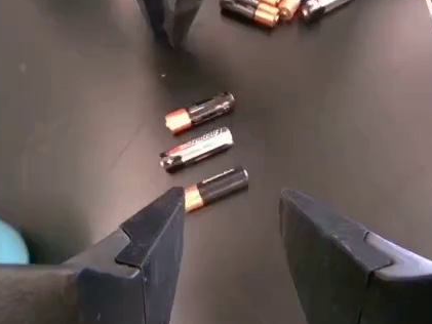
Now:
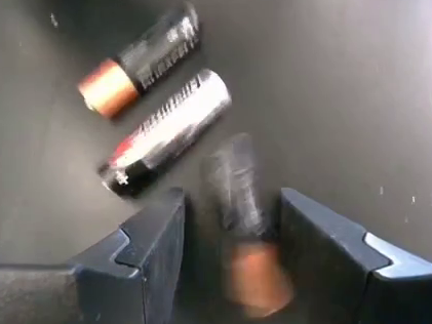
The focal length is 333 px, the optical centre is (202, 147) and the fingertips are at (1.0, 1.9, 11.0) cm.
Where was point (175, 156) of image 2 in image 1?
[196, 160]
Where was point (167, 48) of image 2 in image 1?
[212, 110]
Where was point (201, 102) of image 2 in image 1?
[217, 141]
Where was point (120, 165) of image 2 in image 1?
[171, 155]
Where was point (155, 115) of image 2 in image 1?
[195, 140]
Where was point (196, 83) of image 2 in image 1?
[218, 132]
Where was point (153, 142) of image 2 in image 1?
[189, 151]
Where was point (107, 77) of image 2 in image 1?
[179, 116]
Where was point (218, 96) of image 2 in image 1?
[226, 141]
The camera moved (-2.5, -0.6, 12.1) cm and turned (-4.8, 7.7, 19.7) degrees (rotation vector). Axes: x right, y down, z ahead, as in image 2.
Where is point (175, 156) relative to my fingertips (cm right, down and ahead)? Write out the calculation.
Match in image 1: (196, 160)
Lens distortion: small, but there's too little parallax to triangulate reliably
Estimated depth ≈ 12.0 cm
Right of the camera = (x − centre x) × depth / focal length = (175 − 202) × 12.0 / 333 = -1.0 cm
Down from the camera = (y − centre y) × depth / focal length = (156 − 147) × 12.0 / 333 = 0.3 cm
From the fingertips = (right, down, depth) − fingertips = (-1.0, 0.3, 12.0) − (1.0, 1.9, 11.0) = (-2.0, -1.6, 1.0) cm
Is that point where the fingertips would close? no
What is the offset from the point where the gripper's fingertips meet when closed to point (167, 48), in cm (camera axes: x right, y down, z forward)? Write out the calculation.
Match in image 1: (212, 110)
Lens distortion: small
Without the rotation = (212, 110) rotated by (4.8, -7.7, -19.7) degrees = (150, 88)
Disparity in y = 88 − 48 = 40 px
Pixels from centre = 88 − 147 = -59 px
Depth = (focal length × move down − pixels from centre × move ahead) / disparity = (333 × (-0.6) − (-59) × 12.1) / 40 = (-199.8 − (-713.9)) / 40 = 514.1 / 40 = 12.9 cm
Right of the camera = (x − centre x) × depth / focal length = (167 − 202) × 12.9 / 333 = -1.4 cm
Down from the camera = (y − centre y) × depth / focal length = (48 − 147) × 12.9 / 333 = -3.8 cm
From the fingertips = (right, down, depth) − fingertips = (-1.4, -3.8, 12.9) − (1.0, 1.9, 11.0) = (-2.4, -5.7, 1.9) cm
Is that point where the fingertips would close? no
